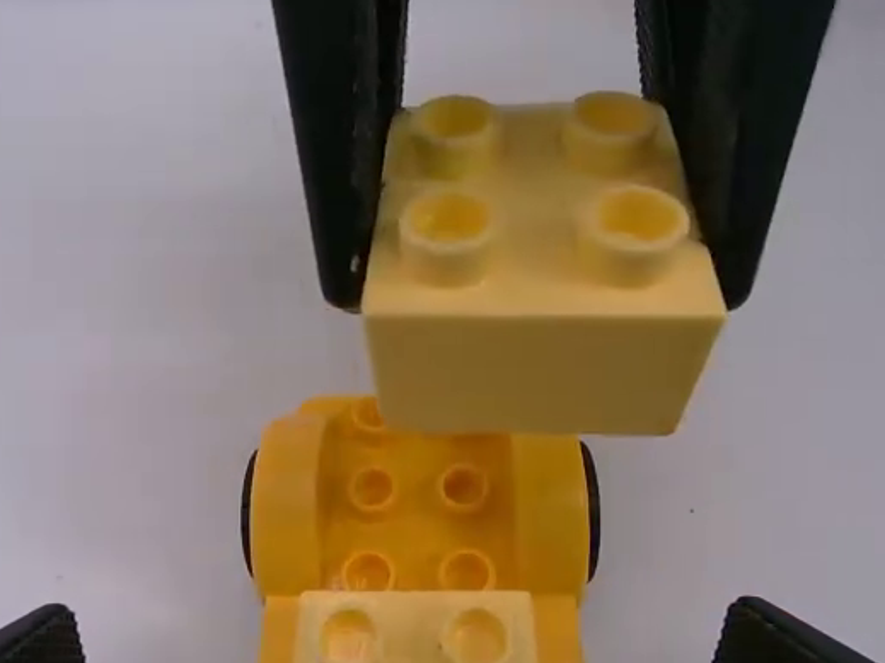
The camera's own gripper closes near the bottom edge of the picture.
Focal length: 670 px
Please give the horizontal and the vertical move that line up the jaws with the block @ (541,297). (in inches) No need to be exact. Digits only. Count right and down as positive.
[0, -2]

